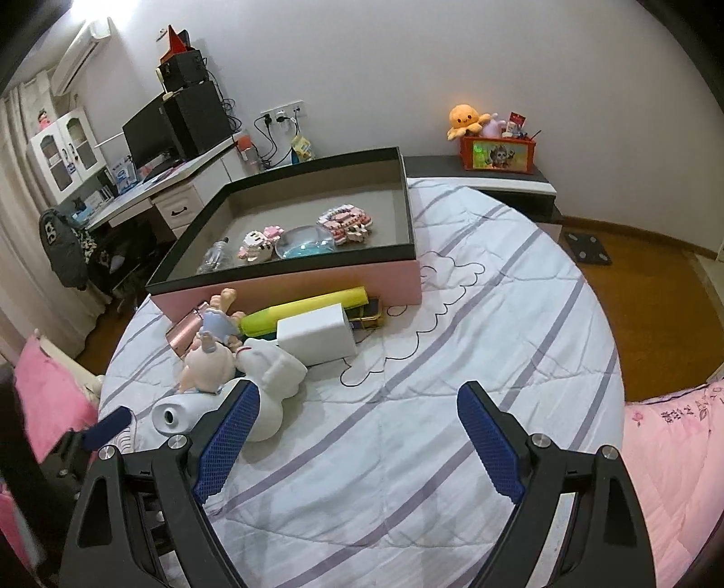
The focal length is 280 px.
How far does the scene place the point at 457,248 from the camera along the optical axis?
254 millimetres

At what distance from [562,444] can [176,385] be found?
31.0cm

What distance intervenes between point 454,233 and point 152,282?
331mm

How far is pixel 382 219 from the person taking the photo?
1.013 ft

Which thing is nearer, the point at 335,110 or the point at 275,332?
the point at 275,332

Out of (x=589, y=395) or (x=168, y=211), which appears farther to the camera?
(x=168, y=211)

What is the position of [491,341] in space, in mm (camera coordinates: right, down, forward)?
(97, 23, 184)

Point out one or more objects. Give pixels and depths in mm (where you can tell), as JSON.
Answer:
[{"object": "pink quilt", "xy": [679, 413]}, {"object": "worktop", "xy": [167, 178], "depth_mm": 920}]

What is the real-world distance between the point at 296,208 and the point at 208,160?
102.6 cm

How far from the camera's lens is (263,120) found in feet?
3.774

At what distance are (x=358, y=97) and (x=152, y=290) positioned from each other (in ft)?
4.149

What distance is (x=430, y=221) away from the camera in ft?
0.949

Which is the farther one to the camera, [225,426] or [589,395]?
[589,395]

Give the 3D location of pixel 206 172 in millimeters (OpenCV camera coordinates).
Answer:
(-668, -615, 1004)

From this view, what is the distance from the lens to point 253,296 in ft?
0.756

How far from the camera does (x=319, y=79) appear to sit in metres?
0.965

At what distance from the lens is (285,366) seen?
167 millimetres

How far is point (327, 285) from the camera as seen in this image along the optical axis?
214 millimetres
